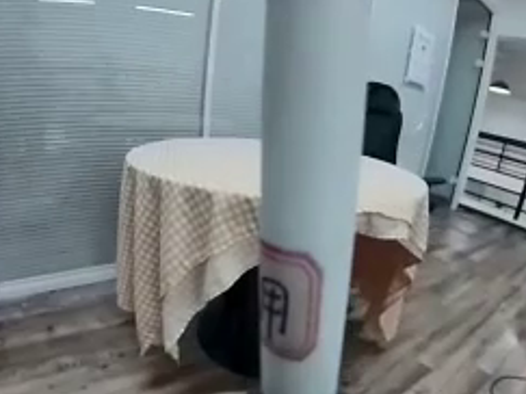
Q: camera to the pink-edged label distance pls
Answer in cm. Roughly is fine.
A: 8
